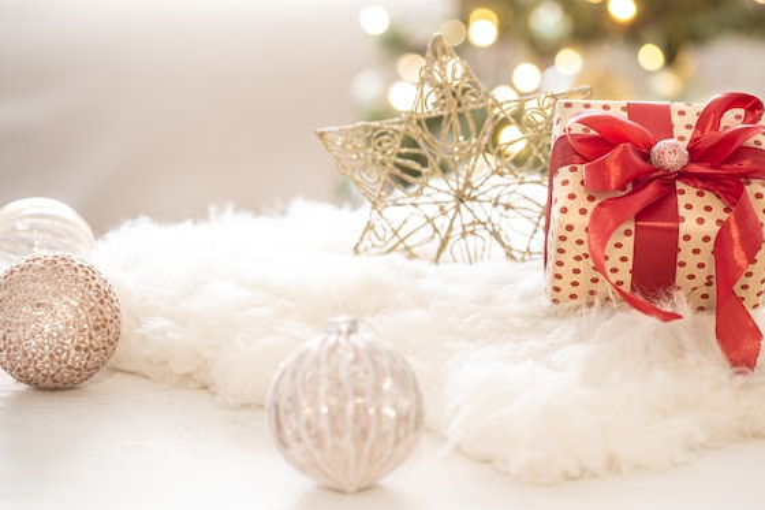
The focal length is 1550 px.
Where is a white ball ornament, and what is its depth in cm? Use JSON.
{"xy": [346, 408], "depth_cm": 61.8}
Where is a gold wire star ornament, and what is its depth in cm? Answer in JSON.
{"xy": [451, 168], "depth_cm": 92.0}
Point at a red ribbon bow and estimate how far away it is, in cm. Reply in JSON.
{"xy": [659, 186], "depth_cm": 76.0}
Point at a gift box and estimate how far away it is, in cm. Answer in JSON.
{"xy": [664, 211], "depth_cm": 75.8}
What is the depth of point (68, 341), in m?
0.736
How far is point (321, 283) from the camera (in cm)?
80.6
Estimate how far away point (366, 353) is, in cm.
63.2
